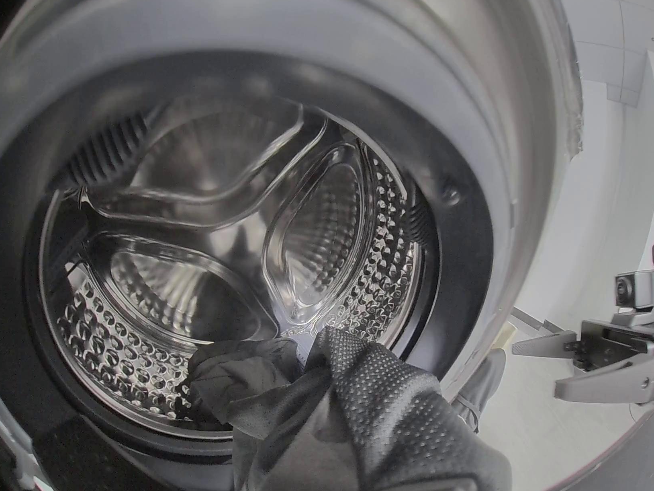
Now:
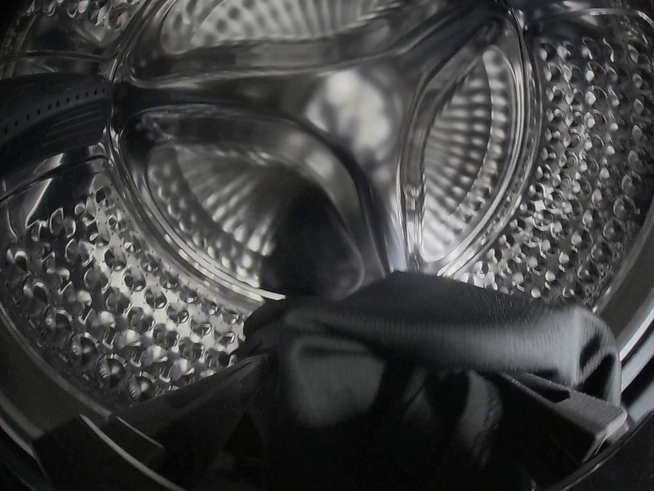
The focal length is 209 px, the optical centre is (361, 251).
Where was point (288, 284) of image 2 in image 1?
[210, 333]
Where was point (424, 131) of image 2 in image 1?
[281, 242]
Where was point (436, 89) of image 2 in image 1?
[286, 214]
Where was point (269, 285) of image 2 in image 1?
[197, 335]
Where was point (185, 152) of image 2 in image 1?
[134, 257]
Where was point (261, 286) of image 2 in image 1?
[192, 336]
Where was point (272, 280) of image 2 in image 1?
[199, 331]
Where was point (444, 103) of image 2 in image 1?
[292, 221]
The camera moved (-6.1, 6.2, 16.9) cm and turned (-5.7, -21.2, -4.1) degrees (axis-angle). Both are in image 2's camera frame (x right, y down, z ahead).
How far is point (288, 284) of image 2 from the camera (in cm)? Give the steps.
Same point in image 1: (210, 333)
Lens distortion: too large to triangulate
Depth by eye ≈ 25.6 cm
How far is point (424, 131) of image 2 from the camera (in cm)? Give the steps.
Same point in image 1: (281, 242)
Lens distortion: too large to triangulate
Depth by eye ≈ 17.6 cm
